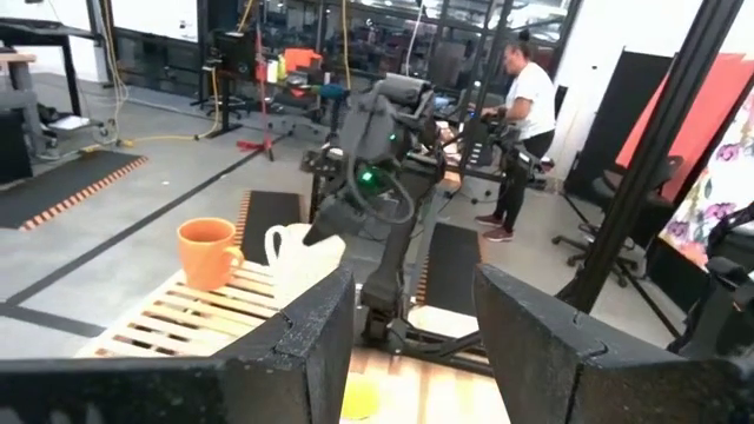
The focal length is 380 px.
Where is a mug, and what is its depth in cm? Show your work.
Location: (207, 252)
Opposite edges: (202, 218), (219, 288)
Span in the image = √((219 − 202)² + (288 − 218)²) = 72 px
True span ≈ 12.4 cm
Depth = focal length × true span ÷ span in the image = 380 × 12.4 ÷ 72 = 65.4 cm
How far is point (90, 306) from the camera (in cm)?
198.0
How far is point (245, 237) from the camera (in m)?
2.873
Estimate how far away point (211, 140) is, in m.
4.892
